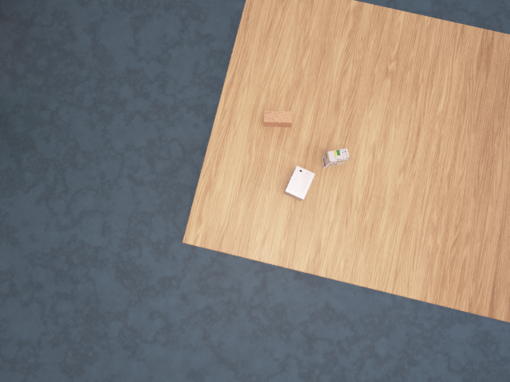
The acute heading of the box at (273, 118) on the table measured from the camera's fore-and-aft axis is 87 degrees.
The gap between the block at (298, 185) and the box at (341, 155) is 0.042 m.
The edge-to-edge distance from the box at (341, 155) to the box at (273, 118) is 0.122 m.
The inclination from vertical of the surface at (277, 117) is 90 degrees.
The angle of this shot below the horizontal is 84 degrees.
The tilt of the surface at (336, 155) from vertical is 89 degrees.
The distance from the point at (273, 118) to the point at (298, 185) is 0.196 m.
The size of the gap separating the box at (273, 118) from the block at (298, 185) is 0.121 m.
